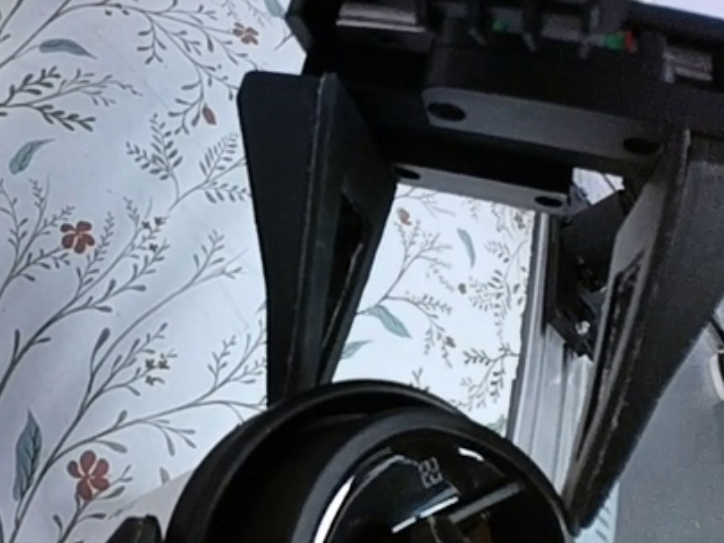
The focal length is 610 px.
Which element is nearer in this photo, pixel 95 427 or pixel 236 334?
pixel 95 427

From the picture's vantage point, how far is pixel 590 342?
444mm

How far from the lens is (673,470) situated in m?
0.49

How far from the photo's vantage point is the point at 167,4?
0.30m

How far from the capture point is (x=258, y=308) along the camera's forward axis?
0.26 meters

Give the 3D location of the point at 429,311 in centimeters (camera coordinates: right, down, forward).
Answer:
(3.8, 2.2, 33.7)

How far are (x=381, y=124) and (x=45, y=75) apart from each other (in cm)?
16.4

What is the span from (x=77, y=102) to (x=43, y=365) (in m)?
0.12

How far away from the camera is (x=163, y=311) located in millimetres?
222

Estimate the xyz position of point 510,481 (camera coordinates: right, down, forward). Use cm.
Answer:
(3.0, 4.1, 11.4)

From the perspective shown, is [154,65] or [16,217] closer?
[16,217]

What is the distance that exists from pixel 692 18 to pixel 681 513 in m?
0.52

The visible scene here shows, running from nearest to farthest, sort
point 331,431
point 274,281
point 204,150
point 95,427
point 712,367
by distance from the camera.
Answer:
point 331,431 → point 274,281 → point 95,427 → point 204,150 → point 712,367

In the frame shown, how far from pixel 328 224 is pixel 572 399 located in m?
0.34

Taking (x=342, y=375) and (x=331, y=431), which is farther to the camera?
(x=342, y=375)

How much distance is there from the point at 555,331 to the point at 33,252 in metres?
0.36

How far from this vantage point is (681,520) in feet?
1.54

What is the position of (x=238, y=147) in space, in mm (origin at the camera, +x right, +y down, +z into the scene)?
(-60, -61, 288)

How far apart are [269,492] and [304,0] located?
97mm

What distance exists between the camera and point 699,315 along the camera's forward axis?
101 mm

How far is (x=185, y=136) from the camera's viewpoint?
266mm

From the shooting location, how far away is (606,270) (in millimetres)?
469

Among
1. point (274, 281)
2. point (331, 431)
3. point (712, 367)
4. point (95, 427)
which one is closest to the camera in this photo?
point (331, 431)
